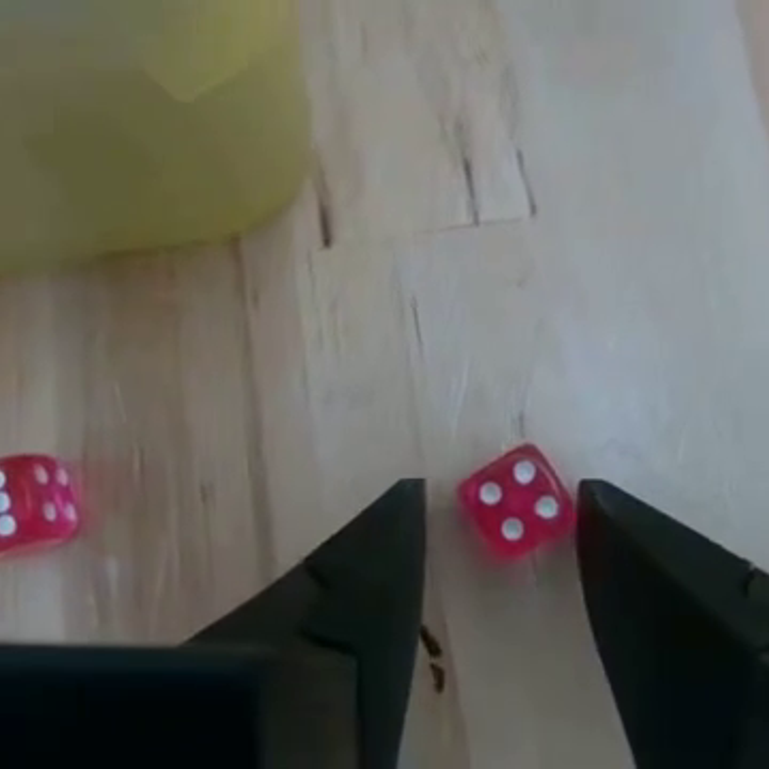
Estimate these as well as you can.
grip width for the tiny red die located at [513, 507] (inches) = 0.6
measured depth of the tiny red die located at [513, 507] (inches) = 4.2
